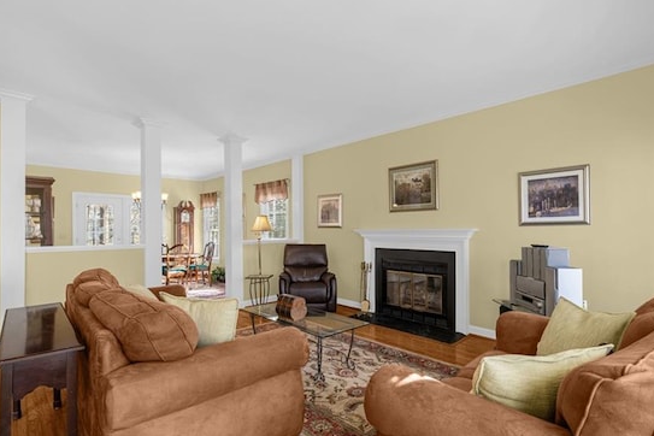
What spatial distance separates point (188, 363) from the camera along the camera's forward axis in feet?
4.58

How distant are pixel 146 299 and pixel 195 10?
70.9 inches

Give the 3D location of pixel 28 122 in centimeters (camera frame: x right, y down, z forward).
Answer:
(-381, -121, 433)

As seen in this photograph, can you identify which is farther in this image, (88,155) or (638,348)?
(88,155)

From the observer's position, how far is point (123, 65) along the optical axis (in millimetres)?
2865

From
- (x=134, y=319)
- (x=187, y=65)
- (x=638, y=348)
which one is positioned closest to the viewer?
(x=638, y=348)

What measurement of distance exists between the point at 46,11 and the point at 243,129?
2630mm

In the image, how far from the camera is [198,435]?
55.4 inches

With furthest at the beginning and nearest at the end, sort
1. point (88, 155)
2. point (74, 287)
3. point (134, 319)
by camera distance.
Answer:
point (88, 155), point (74, 287), point (134, 319)

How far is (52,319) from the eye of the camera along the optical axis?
179 centimetres

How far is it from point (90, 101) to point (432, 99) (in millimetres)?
3611

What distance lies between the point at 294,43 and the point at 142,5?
101 cm

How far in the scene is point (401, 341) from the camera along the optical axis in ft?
12.1

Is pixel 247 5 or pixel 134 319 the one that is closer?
pixel 134 319

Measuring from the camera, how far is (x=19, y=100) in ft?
11.3

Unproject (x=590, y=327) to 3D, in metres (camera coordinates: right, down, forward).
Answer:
(1.24, 0.52, 1.67)

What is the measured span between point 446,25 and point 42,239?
262 inches

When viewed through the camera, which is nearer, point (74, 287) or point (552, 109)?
point (74, 287)

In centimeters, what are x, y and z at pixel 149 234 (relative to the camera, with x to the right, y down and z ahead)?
(-219, 21, 420)

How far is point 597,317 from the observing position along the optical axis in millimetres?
1698

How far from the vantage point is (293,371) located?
177 centimetres

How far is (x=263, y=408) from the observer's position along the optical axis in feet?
5.31

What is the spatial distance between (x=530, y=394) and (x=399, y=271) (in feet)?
11.8
